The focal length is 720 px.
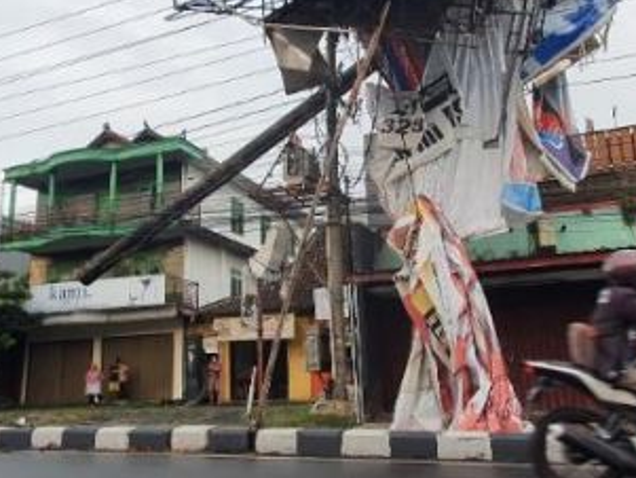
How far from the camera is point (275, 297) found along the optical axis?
907 inches

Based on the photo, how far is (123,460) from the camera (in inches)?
342

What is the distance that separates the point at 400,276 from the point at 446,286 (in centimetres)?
91

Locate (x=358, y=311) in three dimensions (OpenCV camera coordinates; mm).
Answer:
(754, 1323, 13294)

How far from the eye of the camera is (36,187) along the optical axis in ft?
90.8

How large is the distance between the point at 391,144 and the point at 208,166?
1639 cm

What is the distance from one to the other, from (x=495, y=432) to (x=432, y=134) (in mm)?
4757

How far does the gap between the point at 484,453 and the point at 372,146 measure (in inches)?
227

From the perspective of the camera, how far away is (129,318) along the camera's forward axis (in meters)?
24.3

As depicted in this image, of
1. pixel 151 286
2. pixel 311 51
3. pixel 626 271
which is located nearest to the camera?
pixel 626 271

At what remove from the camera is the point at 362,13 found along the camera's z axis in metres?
11.7

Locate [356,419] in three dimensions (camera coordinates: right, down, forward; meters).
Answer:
(0.66, 3.01, 12.26)

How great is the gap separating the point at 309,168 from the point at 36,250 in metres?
15.2

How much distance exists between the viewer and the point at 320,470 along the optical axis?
715cm

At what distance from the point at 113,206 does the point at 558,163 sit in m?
17.6

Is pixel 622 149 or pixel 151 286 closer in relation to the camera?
pixel 622 149

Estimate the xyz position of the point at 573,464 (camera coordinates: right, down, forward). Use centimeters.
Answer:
(174, 153, 488)

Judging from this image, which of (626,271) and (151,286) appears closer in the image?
(626,271)

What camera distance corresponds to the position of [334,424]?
11960mm

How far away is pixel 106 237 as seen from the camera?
24.8 m

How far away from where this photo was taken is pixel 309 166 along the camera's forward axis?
14672 millimetres

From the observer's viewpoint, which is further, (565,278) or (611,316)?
(565,278)

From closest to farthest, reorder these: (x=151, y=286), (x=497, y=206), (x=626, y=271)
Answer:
(x=626, y=271)
(x=497, y=206)
(x=151, y=286)
